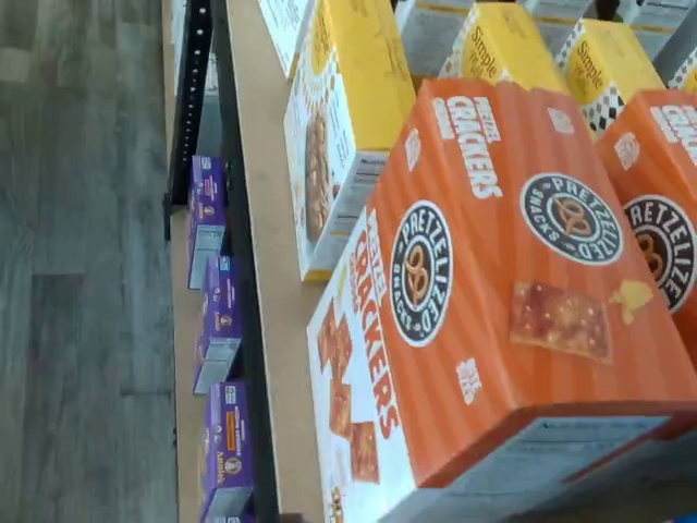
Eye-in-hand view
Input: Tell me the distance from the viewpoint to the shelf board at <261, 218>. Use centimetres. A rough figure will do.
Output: The camera is 47cm from the shelf board at <261, 218>.
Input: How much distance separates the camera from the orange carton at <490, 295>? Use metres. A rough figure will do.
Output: It's roughly 0.21m from the lens.
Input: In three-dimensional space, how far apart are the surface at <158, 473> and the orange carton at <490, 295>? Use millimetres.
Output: Estimated: 967mm.
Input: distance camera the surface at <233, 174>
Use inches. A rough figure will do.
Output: About 21in.
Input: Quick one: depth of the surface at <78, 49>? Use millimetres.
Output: 1513mm, roughly.
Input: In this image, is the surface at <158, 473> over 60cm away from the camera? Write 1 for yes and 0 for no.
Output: 1
